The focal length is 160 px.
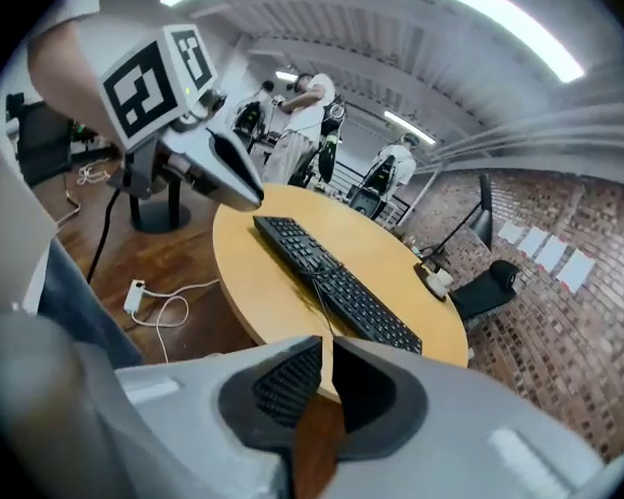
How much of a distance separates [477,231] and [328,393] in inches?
27.27

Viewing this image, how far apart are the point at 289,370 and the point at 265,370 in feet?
0.061

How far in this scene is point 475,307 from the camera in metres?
0.769

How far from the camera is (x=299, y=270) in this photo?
28.4cm

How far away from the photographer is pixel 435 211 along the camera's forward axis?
9.163 ft

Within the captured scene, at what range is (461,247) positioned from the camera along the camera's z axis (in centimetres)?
169.5

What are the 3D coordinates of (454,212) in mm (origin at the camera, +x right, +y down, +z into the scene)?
(2372, -641, 2138)

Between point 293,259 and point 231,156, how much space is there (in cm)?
18.6

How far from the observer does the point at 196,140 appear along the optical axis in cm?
12.3

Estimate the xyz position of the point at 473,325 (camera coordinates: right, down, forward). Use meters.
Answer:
(1.507, 0.716, 1.037)

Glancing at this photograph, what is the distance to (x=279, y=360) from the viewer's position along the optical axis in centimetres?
7.1

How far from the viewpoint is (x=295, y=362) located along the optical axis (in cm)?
7.9

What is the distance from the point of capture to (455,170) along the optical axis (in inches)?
99.38

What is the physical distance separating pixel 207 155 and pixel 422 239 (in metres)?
3.579

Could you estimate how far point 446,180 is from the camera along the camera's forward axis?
2816mm

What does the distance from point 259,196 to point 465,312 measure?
1.381m

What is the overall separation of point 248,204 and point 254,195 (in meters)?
0.014

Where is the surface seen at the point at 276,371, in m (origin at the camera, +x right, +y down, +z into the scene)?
(-0.018, 0.058, 0.067)
